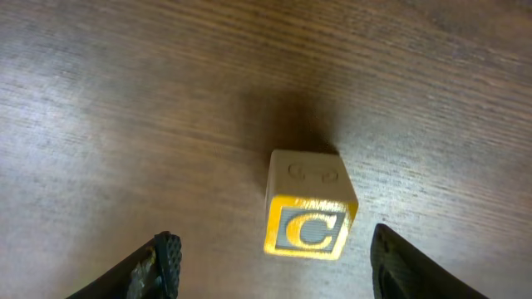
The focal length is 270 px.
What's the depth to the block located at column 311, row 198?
It's roughly 9.2 cm from the lens.
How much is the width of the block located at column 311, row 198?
I'd say 3.2 cm.
